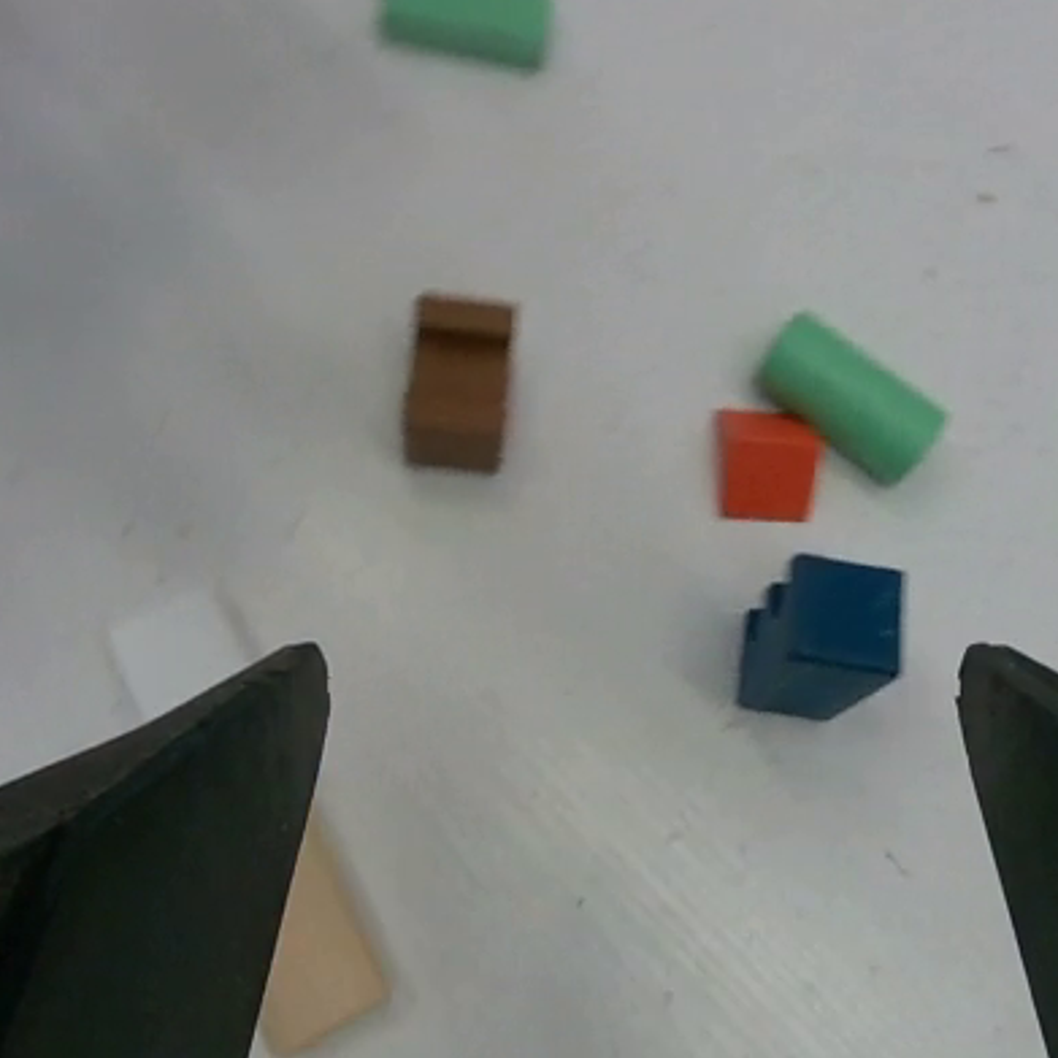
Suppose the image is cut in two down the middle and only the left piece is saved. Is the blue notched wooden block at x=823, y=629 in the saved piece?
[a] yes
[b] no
[b]
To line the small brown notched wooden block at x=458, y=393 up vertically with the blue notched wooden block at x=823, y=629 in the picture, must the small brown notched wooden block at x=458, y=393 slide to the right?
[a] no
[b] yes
[b]
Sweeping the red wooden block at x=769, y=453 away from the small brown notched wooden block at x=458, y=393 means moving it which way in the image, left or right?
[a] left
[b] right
[b]
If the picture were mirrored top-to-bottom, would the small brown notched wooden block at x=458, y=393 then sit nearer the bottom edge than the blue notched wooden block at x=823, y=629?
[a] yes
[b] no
[a]
